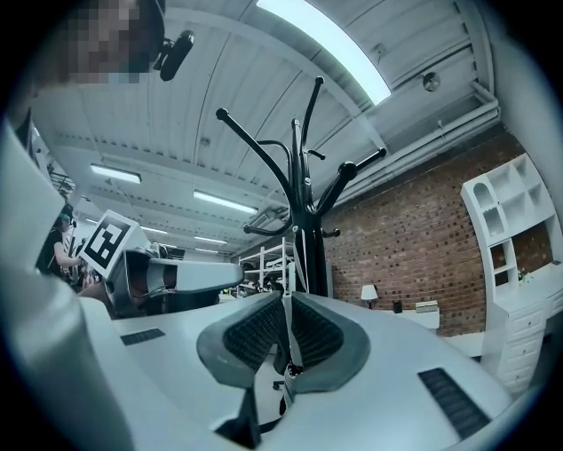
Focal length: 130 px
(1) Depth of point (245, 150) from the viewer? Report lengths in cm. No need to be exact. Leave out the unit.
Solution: 172
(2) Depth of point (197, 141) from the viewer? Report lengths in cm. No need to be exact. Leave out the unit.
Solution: 151
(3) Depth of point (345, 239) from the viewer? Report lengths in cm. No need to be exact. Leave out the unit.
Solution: 212
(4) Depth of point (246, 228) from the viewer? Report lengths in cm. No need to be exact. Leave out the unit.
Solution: 29
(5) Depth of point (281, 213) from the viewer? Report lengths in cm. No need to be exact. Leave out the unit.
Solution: 327
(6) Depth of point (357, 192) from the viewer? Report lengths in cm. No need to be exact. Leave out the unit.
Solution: 192
